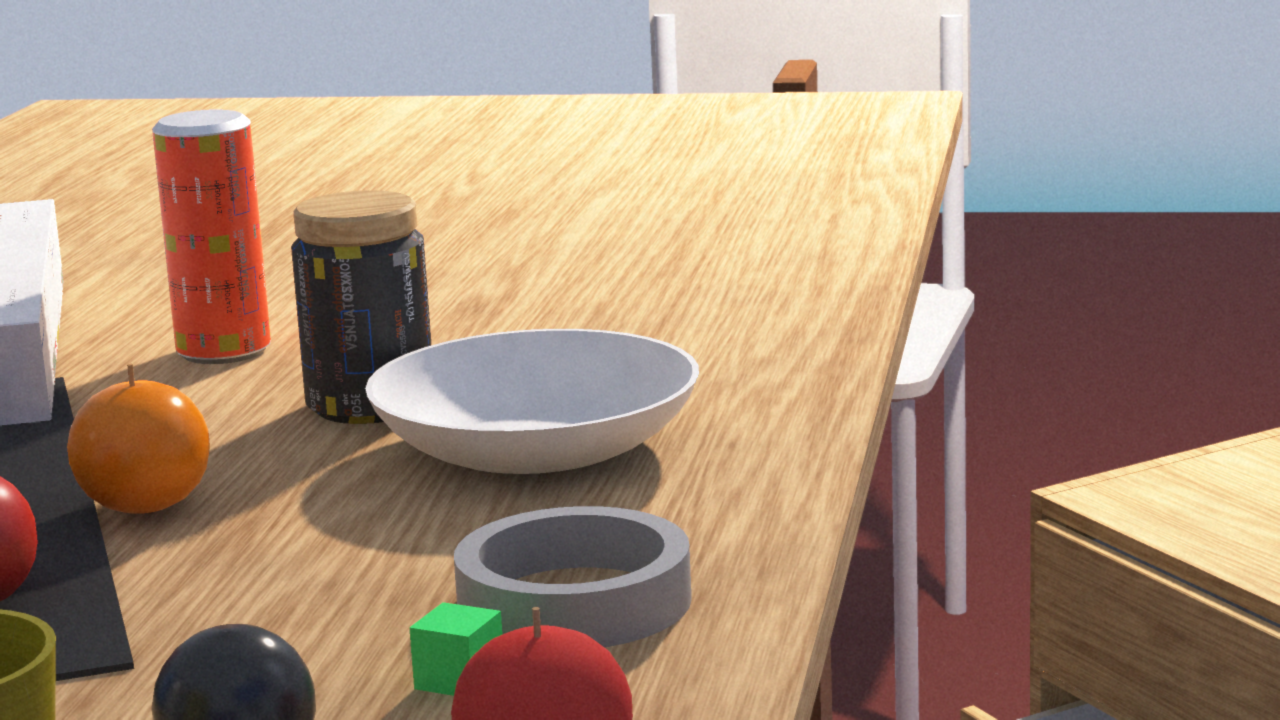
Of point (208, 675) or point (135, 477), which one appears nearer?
point (208, 675)

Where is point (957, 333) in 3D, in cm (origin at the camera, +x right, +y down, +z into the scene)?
(39.8, -3.3, 302.8)

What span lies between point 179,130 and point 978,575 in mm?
2293

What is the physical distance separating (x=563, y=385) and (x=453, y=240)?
0.37 metres

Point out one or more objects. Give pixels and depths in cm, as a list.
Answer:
- block (449,644): 90.6 cm
- can (212,235): 131.3 cm

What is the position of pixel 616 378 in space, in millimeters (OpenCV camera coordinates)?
(-12, 9, 1222)

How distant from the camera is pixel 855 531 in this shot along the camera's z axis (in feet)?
3.65

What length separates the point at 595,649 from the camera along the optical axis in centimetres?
81.9

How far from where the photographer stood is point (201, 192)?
1305 mm

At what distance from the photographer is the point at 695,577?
1.01 m

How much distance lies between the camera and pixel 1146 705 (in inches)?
67.67

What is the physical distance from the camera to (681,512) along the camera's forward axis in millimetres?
1086

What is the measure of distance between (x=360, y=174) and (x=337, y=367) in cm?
59.0

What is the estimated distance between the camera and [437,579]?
1.02 metres

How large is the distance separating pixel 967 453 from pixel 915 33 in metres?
1.02

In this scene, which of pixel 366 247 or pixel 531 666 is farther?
pixel 366 247

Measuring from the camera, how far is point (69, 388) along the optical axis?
1.31 meters

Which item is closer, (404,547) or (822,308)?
(404,547)
